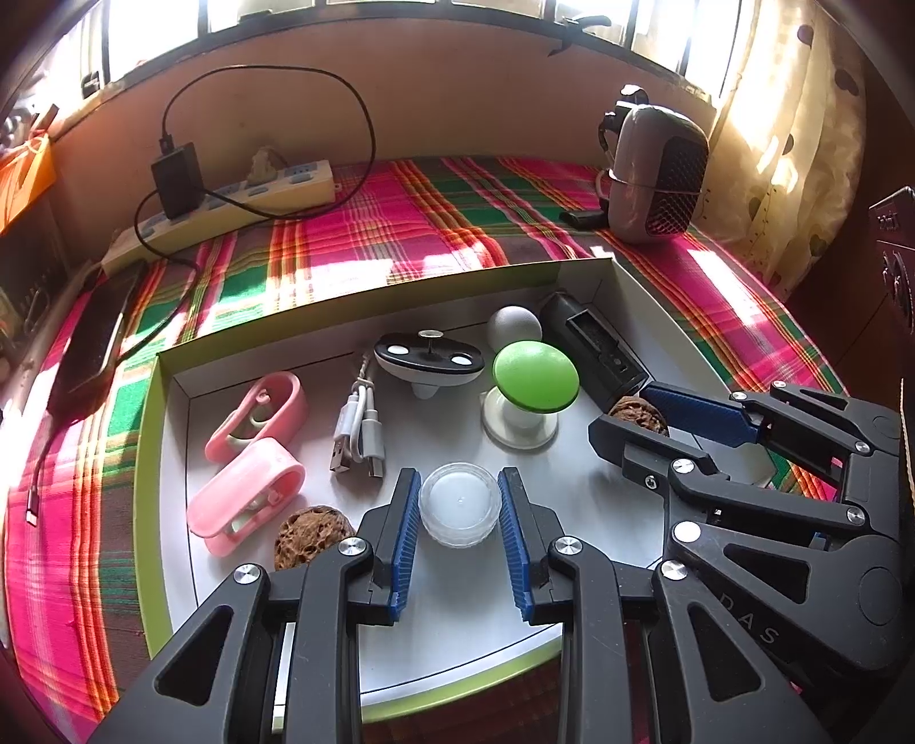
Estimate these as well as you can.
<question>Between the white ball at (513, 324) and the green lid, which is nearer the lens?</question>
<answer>The green lid</answer>
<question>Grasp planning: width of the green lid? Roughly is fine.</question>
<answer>3 centimeters</answer>
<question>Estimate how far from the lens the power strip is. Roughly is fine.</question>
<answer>25 centimeters</answer>
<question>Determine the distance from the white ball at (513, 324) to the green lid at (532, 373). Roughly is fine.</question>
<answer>4 centimeters</answer>
